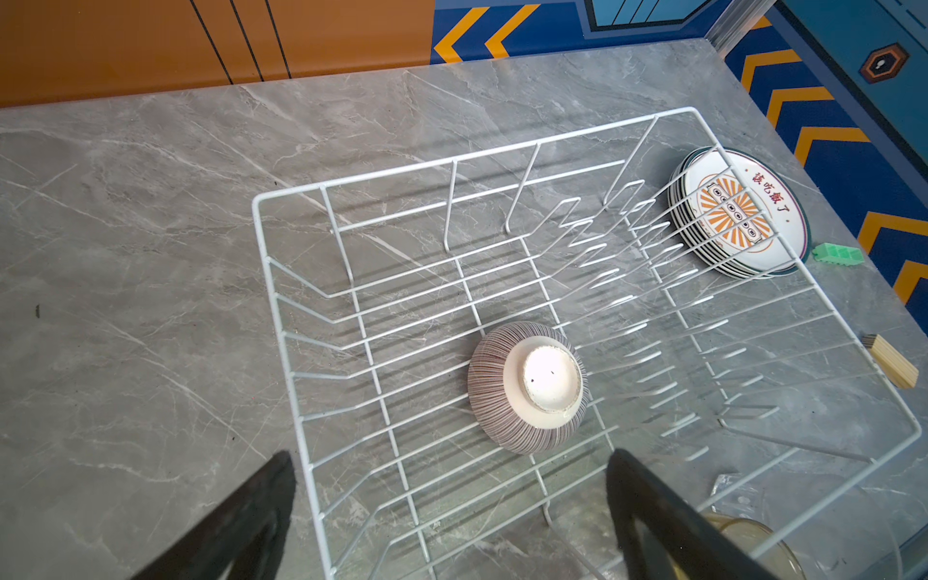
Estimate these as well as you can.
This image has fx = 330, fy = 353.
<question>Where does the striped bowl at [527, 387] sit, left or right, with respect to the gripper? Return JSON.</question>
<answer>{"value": "right"}</answer>
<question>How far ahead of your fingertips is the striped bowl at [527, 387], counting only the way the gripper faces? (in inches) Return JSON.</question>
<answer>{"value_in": 5.0}</answer>
